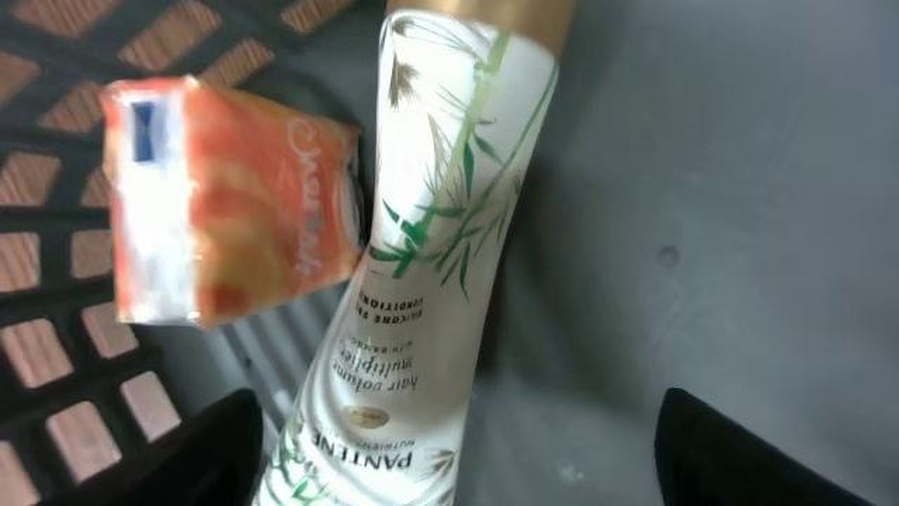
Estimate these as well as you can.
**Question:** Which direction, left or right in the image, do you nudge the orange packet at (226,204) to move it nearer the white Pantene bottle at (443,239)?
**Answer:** right

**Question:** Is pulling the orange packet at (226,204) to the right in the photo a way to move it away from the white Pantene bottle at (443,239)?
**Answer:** no

